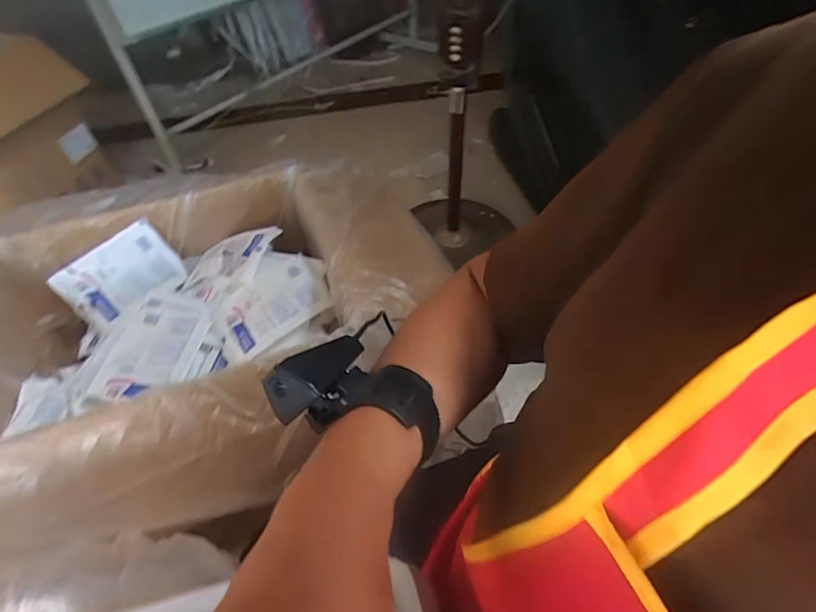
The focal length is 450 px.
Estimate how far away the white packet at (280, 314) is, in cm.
74.0
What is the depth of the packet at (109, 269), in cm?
81.6
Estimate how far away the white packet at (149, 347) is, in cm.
71.3
